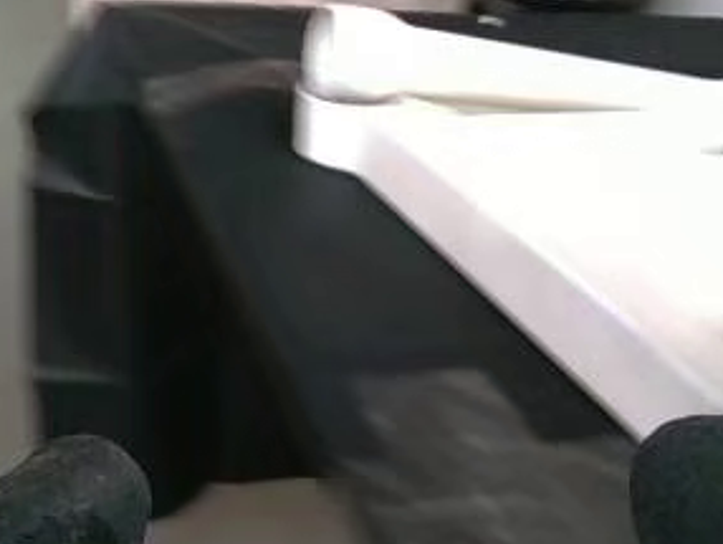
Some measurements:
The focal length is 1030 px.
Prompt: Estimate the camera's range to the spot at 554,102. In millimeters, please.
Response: About 564 mm.

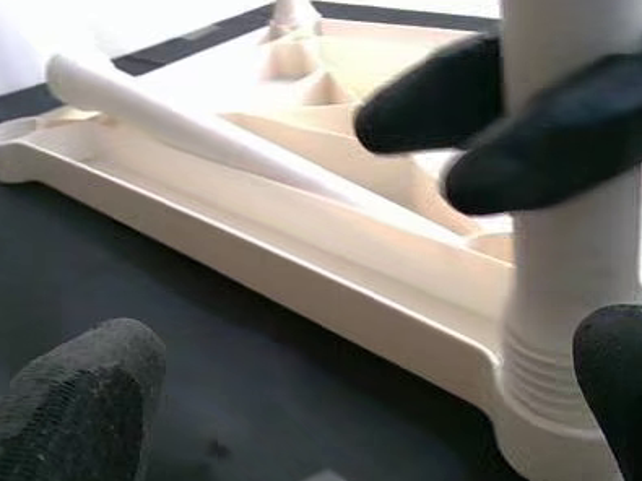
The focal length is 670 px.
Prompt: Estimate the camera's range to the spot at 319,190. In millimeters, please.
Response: About 349 mm.

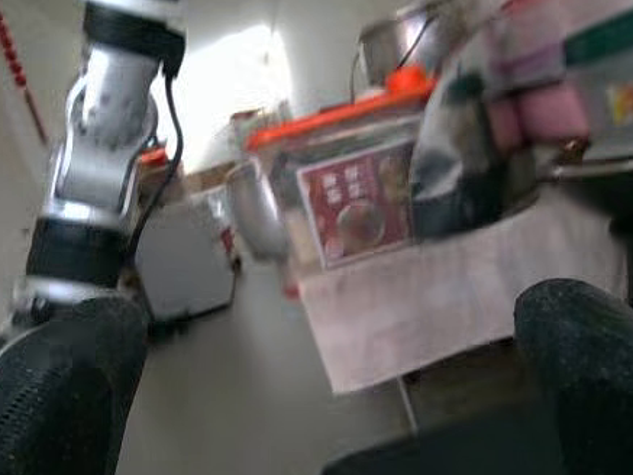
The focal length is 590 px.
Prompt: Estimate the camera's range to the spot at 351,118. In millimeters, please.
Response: About 1025 mm.

